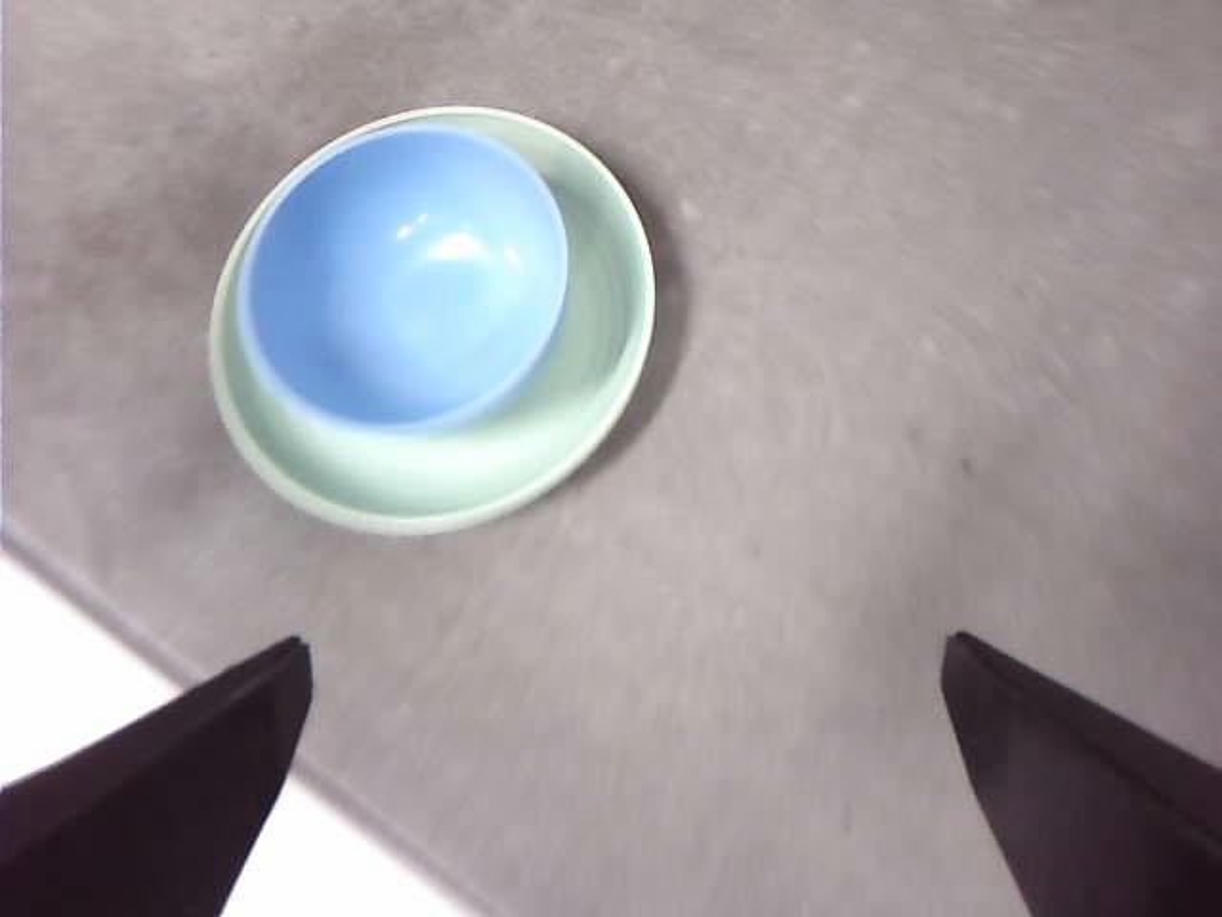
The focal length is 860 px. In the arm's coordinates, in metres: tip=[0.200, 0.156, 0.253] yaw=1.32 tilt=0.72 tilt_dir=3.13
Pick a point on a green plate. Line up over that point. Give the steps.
Green plate: at (371, 482)
Spot straight below the gripper: (737, 715)
Error right in the image ~ -0.154 m
Error up in the image ~ 0.095 m
Image right, in the arm's axes = (cos(yaw), sin(yaw)) = (cos(1.32), sin(1.32)) = (0.248, 0.969)
Image up, in the arm's axes = (-sin(yaw), cos(yaw)) = (-0.969, 0.248)
Move = error right * image right + error up * image up = -0.154 * (0.248, 0.969) + 0.095 * (-0.969, 0.248) = (-0.130, -0.126) m
New position = tip + move = (0.200, 0.156) + (-0.130, -0.126) = (0.070, 0.030) m
Length of the move = sqrt((-0.130)**2 + (-0.126)**2) = 0.181 m
Lined up already (within 0.02 m)? 0.181 >= 0.02, so no
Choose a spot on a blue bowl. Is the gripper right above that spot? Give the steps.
Blue bowl: at (401, 281)
Spot straight below the gripper: (737, 715)
Error right in the image ~ -0.145 m
Error up in the image ~ 0.188 m
Image right, in the arm's axes = (cos(yaw), sin(yaw)) = (cos(1.32), sin(1.32)) = (0.248, 0.969)
Image up, in the arm's axes = (-sin(yaw), cos(yaw)) = (-0.969, 0.248)
Move = error right * image right + error up * image up = -0.145 * (0.248, 0.969) + 0.188 * (-0.969, 0.248) = (-0.218, -0.094) m
New position = tip + move = (0.200, 0.156) + (-0.218, -0.094) = (-0.018, 0.062) m
Length of the move = sqrt((-0.218)**2 + (-0.094)**2) = 0.237 m
Lined up (within 0.02 m)? 0.237 >= 0.02, so no
